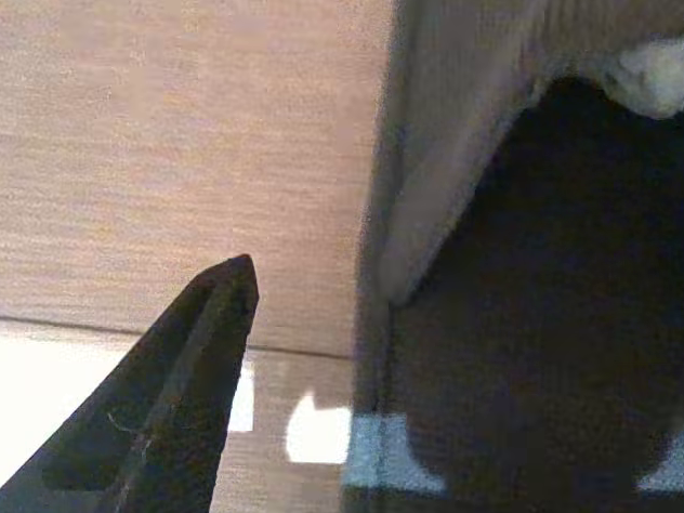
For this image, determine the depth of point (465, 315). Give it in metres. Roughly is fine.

Roughly 0.11 metres.

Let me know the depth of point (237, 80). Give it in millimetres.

Its depth is about 177 millimetres.

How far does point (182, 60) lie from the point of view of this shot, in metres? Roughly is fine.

0.18 metres from the camera.

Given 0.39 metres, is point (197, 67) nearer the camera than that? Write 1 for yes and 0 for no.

1

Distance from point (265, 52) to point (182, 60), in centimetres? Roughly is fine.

I'd say 2 centimetres.

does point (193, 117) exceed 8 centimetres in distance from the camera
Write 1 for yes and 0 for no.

1

